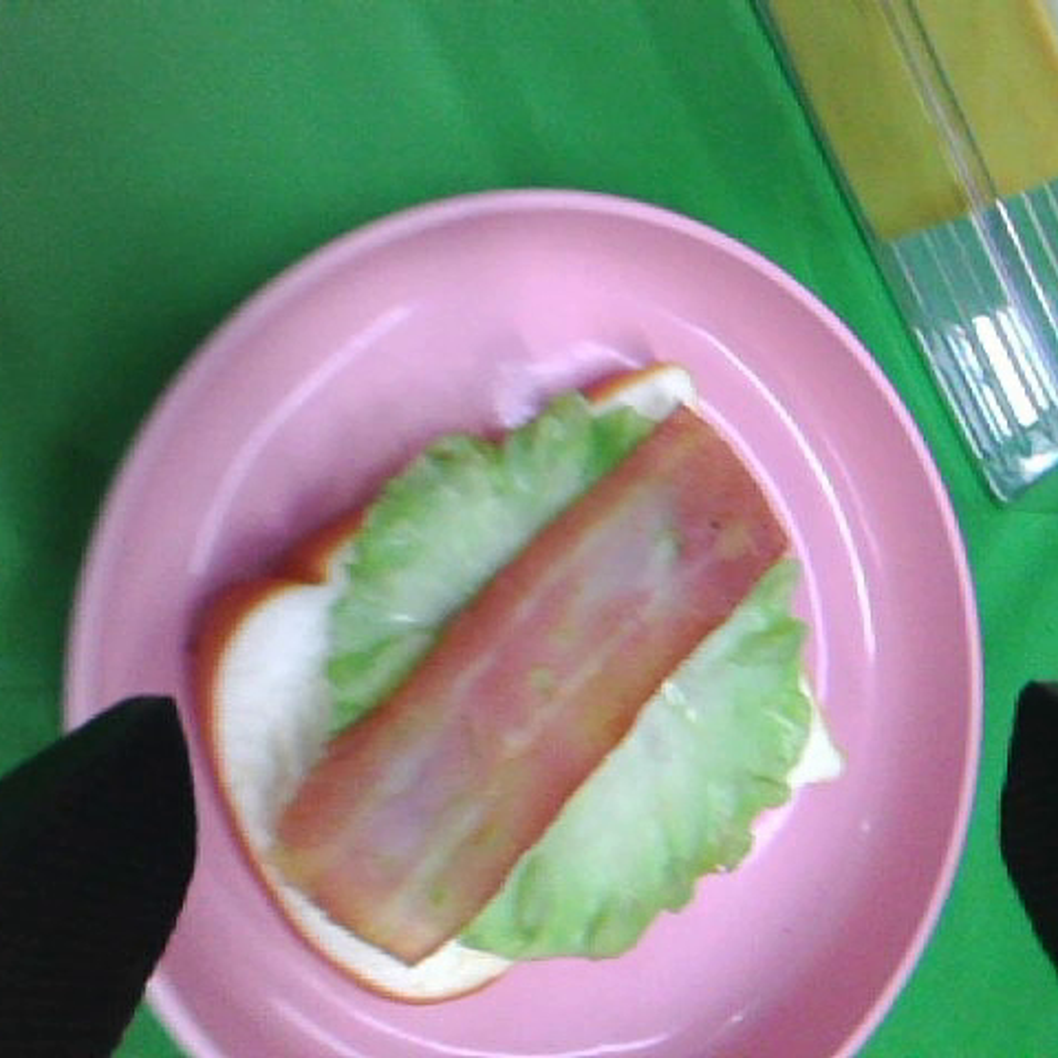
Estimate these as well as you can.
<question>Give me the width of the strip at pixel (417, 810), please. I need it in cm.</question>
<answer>4.4cm</answer>
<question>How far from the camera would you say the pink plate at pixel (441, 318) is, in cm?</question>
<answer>23.7cm</answer>
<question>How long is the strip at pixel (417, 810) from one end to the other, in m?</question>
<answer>0.124m</answer>
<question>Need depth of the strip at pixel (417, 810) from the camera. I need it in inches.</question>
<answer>8.2in</answer>
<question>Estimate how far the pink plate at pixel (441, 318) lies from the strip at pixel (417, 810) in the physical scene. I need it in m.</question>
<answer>0.102m</answer>
